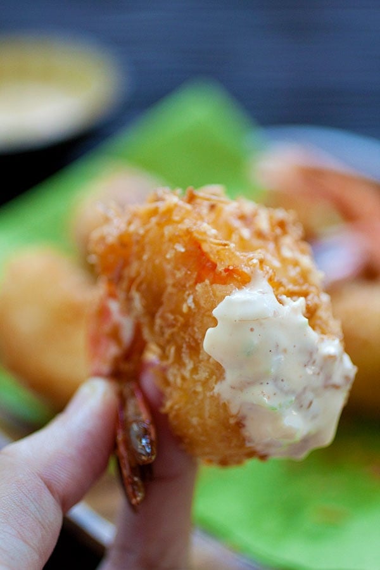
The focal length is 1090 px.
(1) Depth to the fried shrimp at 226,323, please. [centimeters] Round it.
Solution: 22 cm.
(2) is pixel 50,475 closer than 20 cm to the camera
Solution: No.
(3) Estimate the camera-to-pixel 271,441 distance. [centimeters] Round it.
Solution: 23 cm.
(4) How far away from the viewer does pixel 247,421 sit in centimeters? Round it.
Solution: 23 cm.
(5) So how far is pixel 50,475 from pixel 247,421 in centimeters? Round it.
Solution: 5 cm.
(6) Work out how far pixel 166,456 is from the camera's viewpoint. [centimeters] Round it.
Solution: 26 cm.
